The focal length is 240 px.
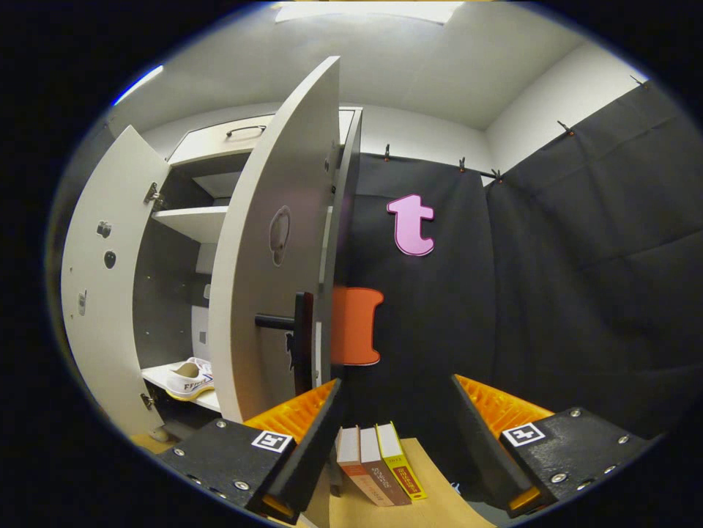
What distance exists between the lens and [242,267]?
121 millimetres

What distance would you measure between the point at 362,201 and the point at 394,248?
265 mm

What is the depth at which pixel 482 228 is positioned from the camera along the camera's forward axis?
858 mm

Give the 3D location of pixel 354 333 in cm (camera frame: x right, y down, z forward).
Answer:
(0.6, 27.4, 78.8)

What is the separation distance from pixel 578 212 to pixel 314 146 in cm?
73.8

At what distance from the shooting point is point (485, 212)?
0.881 metres

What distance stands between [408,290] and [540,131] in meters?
1.633

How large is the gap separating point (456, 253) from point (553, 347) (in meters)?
0.542

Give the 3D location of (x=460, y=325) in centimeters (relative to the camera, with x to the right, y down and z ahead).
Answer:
(38.7, 25.3, 75.2)

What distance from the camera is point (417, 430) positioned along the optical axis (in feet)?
2.101

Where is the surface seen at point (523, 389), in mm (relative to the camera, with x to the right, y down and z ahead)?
(544, 473, 503)

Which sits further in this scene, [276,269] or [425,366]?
[425,366]

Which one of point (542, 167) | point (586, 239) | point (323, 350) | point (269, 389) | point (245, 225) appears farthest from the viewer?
point (542, 167)

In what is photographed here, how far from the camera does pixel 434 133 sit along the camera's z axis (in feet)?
5.645

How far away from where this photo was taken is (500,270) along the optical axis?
2.572ft

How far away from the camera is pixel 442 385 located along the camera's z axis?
27.15 inches

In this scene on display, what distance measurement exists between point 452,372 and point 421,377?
11.8cm

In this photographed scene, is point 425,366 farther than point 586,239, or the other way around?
point 425,366

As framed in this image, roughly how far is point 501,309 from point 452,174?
29.32 inches

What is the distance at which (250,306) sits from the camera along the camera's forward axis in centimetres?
13.3

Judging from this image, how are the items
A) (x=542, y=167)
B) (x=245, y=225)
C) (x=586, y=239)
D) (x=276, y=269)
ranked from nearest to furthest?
1. (x=245, y=225)
2. (x=276, y=269)
3. (x=586, y=239)
4. (x=542, y=167)

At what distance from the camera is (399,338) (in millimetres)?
774

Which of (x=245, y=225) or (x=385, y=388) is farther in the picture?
(x=385, y=388)
